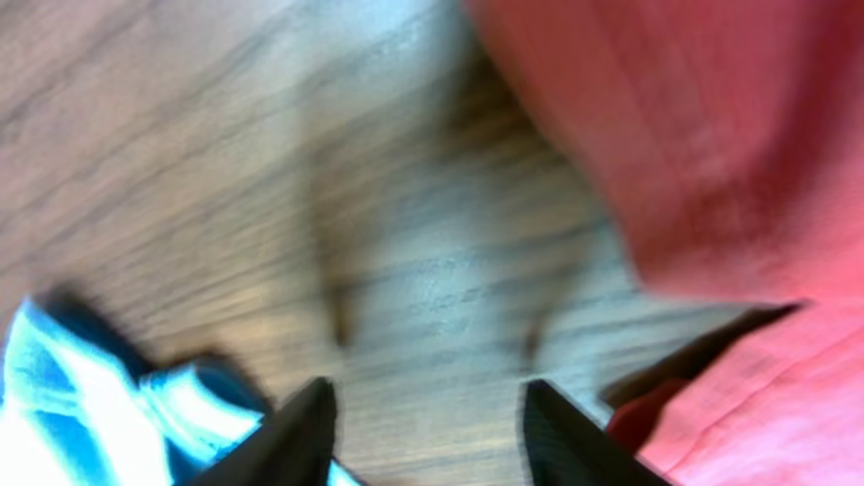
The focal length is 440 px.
Input: Give the sideways, vertical and forward/back distances from the fingertips to the blue cloth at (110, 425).
Options: 8.8 centimeters to the right, 2.6 centimeters up, 1.6 centimeters forward | 8.8 centimeters to the left, 2.6 centimeters up, 1.6 centimeters forward | 8.8 centimeters to the left, 2.6 centimeters down, 1.6 centimeters forward | 8.8 centimeters to the right, 2.6 centimeters down, 1.6 centimeters forward
Output: 8.8 centimeters to the left, 2.6 centimeters down, 1.6 centimeters forward
